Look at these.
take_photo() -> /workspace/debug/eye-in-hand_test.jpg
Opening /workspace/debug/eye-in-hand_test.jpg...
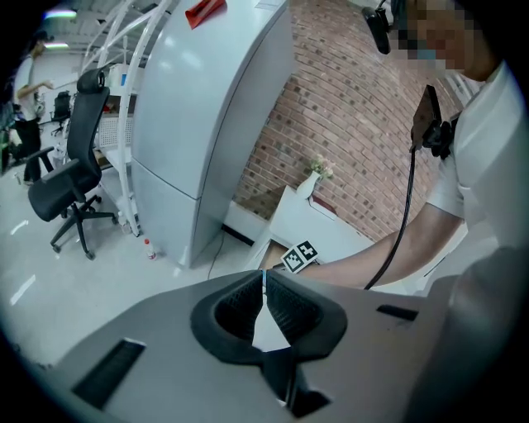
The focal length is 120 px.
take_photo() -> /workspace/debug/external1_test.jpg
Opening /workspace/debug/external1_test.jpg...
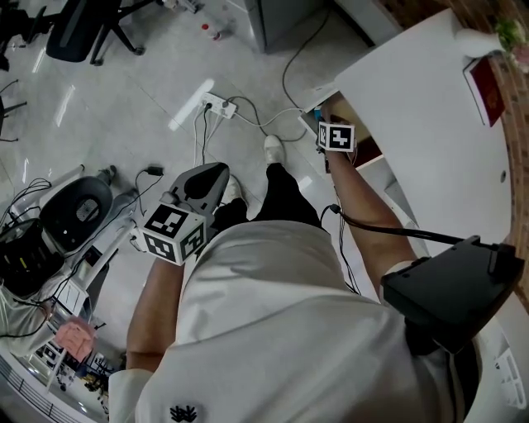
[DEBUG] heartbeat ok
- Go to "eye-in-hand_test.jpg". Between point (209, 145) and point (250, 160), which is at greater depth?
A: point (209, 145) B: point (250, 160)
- B
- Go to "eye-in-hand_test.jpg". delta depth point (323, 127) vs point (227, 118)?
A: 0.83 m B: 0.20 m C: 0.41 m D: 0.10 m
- C
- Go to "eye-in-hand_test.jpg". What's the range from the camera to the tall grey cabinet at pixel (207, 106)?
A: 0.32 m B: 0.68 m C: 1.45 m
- A
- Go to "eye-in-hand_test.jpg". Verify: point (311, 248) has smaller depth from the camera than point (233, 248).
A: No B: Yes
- B
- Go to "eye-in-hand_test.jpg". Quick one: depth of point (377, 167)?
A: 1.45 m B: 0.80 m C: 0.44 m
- B
